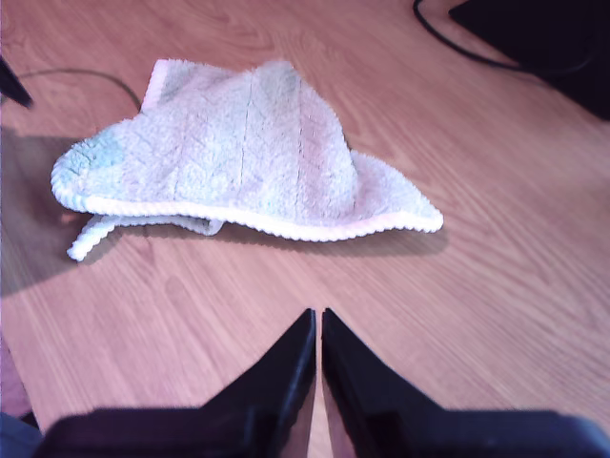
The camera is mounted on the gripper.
(1) does pixel (x=347, y=192) sit closer to the lens than pixel (x=514, y=34) does
Solution: yes
(2) I'd like the distance from the camera to pixel (x=510, y=87).
Solution: around 36.4 centimetres
(3) I want to know how far pixel (x=417, y=308) is from the camera.
Solution: around 26.5 centimetres
(4) What's the spatial distance between pixel (x=307, y=179) and pixel (x=510, y=87)?
Solution: around 19.9 centimetres
(5) What is the depth value of pixel (x=225, y=31)?
Solution: around 41.5 centimetres
